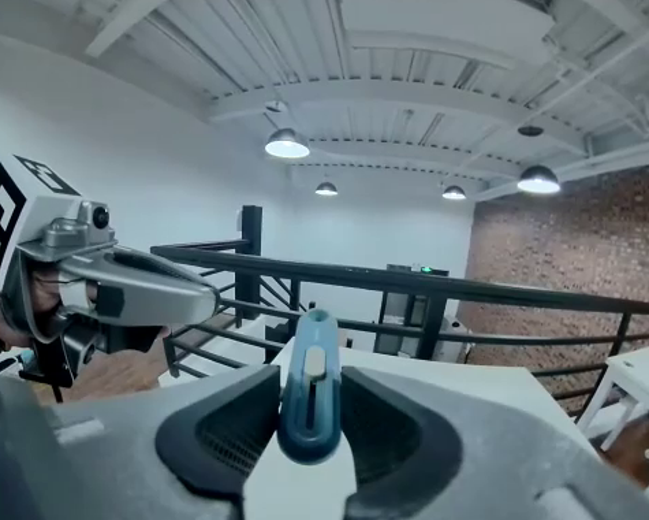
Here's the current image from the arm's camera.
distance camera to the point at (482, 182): 205 inches
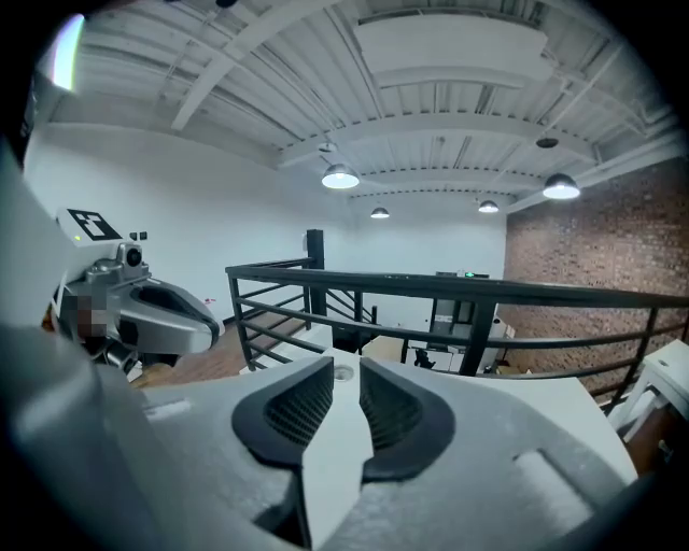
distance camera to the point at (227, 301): 85 inches
